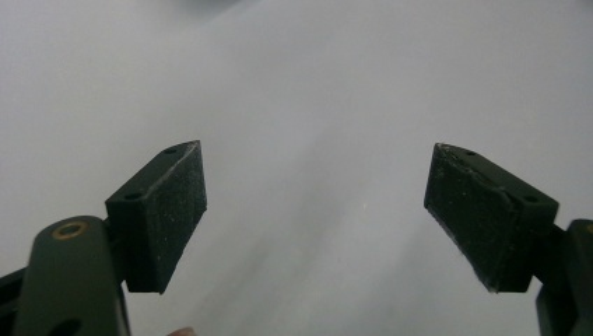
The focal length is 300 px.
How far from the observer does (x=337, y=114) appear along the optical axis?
20.3 cm

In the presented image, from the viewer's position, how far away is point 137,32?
0.740 feet

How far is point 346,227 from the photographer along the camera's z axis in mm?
173

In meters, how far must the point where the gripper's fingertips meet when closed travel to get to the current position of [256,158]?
0.085

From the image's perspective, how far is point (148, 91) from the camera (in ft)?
0.672

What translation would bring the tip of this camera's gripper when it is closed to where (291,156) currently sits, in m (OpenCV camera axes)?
(-0.008, -0.003, 0.082)

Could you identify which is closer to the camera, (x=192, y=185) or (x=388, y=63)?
(x=192, y=185)

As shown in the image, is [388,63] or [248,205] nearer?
[248,205]

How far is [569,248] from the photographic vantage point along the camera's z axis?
6.6 centimetres

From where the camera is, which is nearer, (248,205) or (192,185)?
(192,185)

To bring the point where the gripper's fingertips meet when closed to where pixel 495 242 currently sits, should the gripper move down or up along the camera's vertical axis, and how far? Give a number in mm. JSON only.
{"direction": "down", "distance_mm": 24}

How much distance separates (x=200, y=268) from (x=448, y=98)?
19.3 centimetres

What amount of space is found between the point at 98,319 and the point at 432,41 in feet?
0.848

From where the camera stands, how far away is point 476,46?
23.1cm

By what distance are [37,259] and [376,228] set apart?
150 millimetres

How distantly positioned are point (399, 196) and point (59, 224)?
0.161m

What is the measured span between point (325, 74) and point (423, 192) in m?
0.104

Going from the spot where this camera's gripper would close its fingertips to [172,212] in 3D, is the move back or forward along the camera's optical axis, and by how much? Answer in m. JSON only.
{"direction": "back", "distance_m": 0.022}

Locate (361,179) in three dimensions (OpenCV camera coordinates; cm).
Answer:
(3.9, 0.7, 18.5)

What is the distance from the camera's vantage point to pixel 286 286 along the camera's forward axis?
0.522ft

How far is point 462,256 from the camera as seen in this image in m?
0.169

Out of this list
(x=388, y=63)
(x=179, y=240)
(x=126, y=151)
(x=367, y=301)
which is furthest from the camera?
(x=388, y=63)

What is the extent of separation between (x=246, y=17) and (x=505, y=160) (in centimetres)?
21.0

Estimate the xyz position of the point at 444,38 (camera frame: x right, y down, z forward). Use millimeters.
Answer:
(114, -100, 233)

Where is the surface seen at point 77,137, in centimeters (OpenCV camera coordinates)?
(-13.7, -1.9, 18.9)

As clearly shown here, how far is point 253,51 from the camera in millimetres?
222

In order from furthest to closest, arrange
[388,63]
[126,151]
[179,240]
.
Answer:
[388,63] → [126,151] → [179,240]
